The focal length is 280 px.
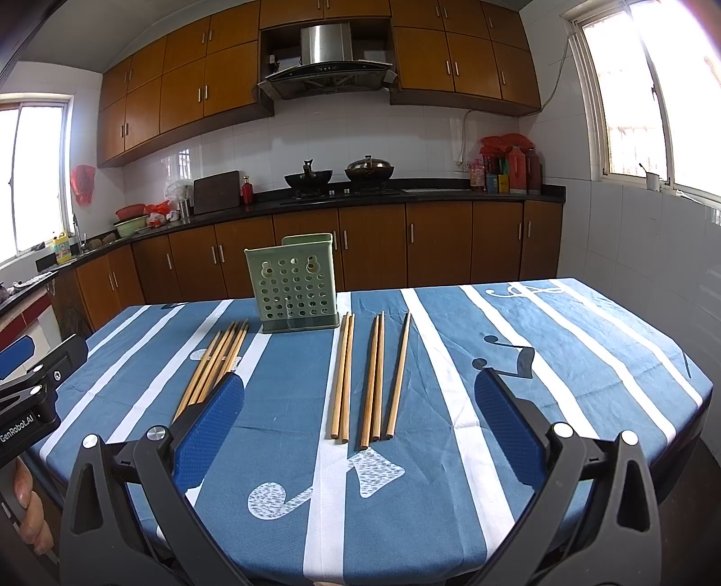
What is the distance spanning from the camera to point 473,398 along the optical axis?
10.59 inches

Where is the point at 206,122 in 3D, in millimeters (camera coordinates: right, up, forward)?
(-1071, 1189, 1454)

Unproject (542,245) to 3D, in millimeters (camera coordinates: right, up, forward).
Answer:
(1230, 319, 1565)

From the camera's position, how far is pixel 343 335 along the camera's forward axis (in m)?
0.419

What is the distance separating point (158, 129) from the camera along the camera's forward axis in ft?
4.397

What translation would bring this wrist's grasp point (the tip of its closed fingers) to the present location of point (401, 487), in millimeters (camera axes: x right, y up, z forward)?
(32, -121, 53)

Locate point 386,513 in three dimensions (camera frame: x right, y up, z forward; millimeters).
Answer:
(20, -167, 161)

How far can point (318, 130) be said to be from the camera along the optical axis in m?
1.776

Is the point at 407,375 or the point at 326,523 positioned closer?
the point at 326,523

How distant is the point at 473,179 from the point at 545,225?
0.653 metres

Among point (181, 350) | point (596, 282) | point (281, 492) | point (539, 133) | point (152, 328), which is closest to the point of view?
point (281, 492)

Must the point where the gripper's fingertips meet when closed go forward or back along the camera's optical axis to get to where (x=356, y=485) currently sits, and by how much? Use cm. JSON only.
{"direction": "forward", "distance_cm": 5.8}

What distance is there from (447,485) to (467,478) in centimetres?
1.8

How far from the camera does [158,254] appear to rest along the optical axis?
1.485m

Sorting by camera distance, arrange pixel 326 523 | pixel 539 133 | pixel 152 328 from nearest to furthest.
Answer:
pixel 326 523, pixel 152 328, pixel 539 133

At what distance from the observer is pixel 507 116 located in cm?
172.5

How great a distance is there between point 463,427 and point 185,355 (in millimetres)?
399

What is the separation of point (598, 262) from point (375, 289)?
4.679 ft

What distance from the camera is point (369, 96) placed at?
5.540ft

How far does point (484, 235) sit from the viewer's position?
154.0 centimetres

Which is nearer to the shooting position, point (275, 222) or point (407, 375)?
point (407, 375)

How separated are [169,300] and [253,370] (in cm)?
174.5

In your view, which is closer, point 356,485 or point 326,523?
point 326,523

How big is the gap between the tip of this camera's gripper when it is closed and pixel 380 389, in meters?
0.181

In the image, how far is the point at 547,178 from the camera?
5.197 ft

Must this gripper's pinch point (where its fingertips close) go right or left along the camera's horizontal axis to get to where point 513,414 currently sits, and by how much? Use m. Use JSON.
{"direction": "right", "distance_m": 0.048}

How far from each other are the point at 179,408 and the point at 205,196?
204.8cm
